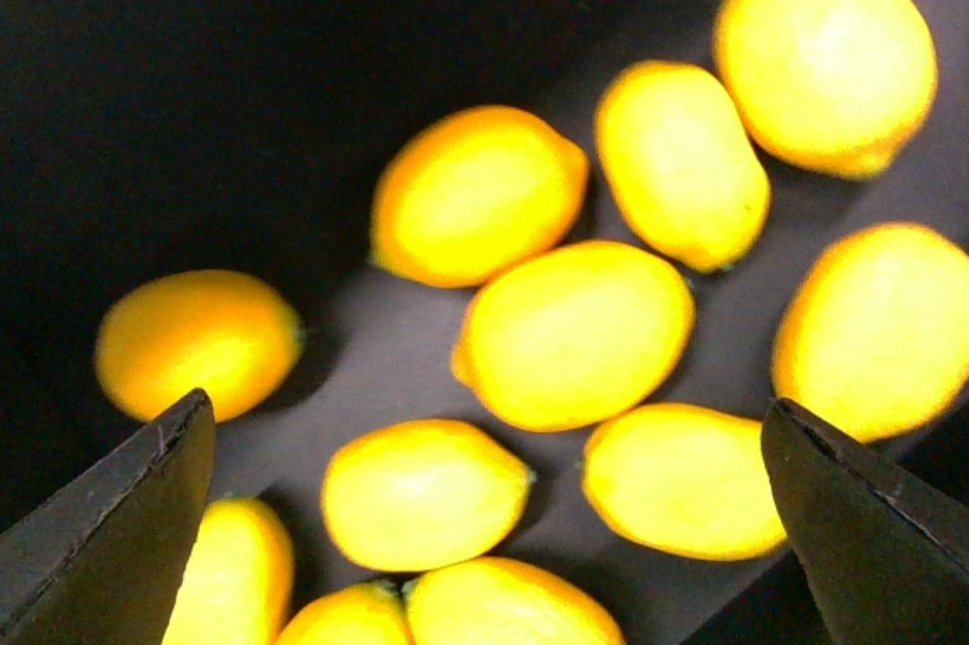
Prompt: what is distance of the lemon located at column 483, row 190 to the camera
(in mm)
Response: The depth is 232 millimeters.

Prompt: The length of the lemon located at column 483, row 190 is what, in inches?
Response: About 3.3 inches.

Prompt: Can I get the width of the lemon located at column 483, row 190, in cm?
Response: Just about 6.0 centimeters.

